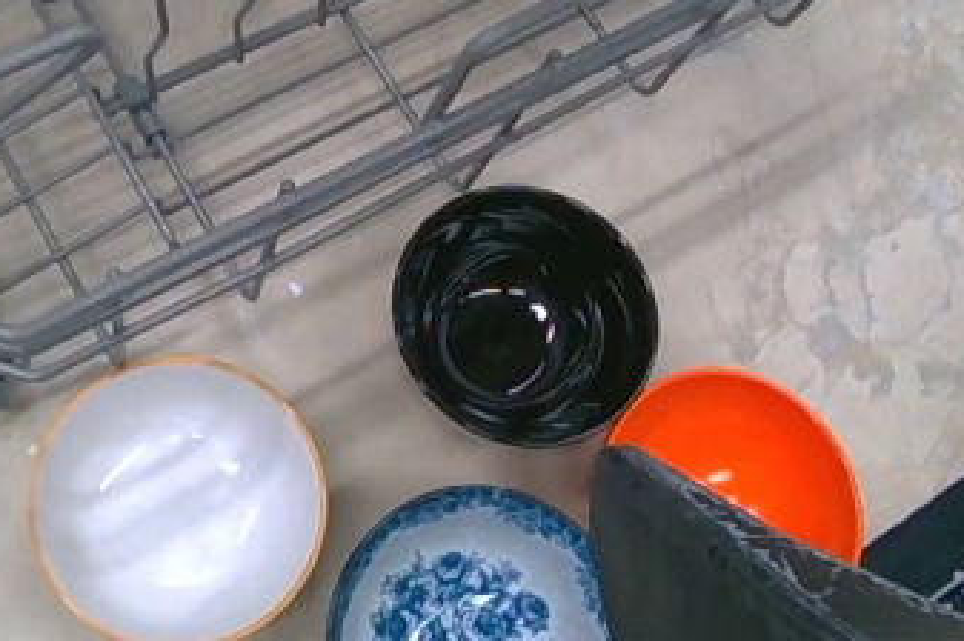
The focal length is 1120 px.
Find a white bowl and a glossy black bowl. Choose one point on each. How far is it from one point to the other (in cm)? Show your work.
White bowl: at (175, 505), depth ≈ 46.1 cm
Glossy black bowl: at (524, 301), depth ≈ 50.4 cm
Offset in the image plane ≈ 17.4 cm
Depth offset = 50.4 - 46.1 = 4.3 cm
Total distance = √(offset in the image plane² + depth offset²) = √(17.4² + 4.3²) = 17.9 cm
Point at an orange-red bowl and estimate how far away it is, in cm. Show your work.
Position in the image: (728, 430)
Edges: (648, 390), (862, 499)
Size in the image = √((862 - 648)² + (499 - 390)²) = 240 px
Actual size ≈ 9.9 cm
Distance = focal length × actual size / size in the image = 1120 × 9.9 / 240 = 46.2 cm
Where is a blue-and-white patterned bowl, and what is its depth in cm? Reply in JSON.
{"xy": [467, 639], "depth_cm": 46.3}
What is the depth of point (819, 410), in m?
0.529
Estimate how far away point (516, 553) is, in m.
0.460
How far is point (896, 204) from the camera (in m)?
0.572
